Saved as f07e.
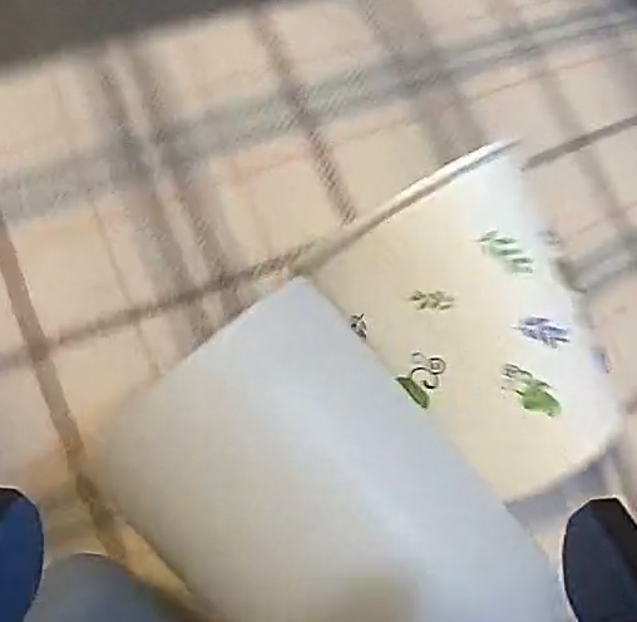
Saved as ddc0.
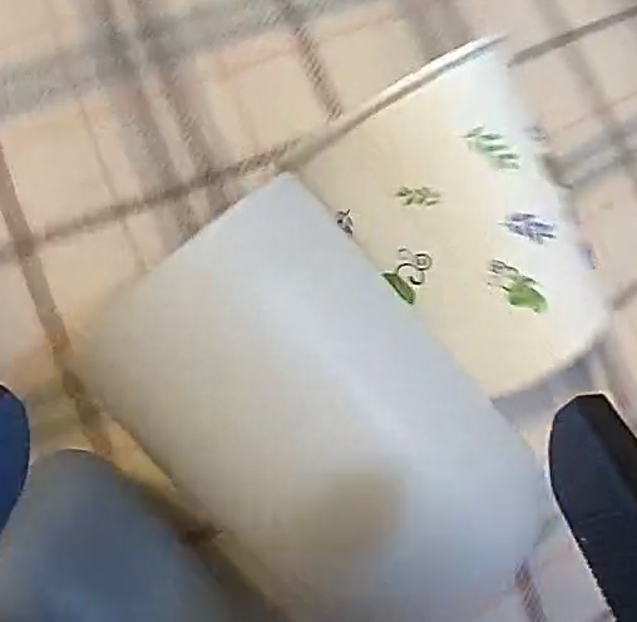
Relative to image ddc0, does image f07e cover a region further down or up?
up

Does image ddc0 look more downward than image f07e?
yes

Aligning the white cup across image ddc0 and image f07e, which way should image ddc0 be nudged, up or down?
down

